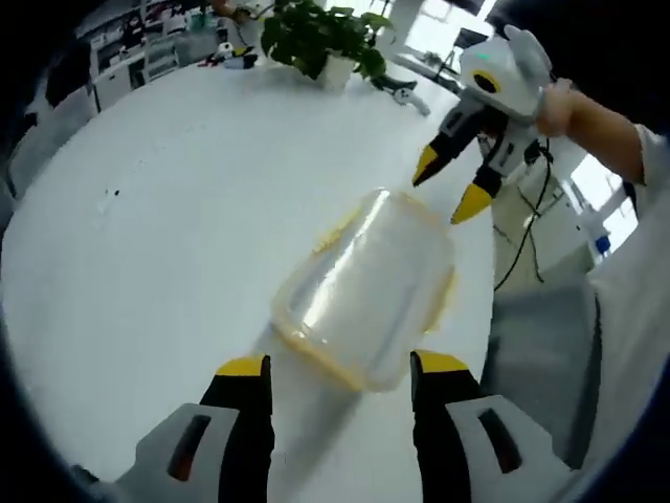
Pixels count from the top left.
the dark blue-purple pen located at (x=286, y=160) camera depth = No dark blue-purple pen visible.
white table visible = Yes.
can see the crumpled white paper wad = No.
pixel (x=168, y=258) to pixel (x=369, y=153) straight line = 35.8cm.
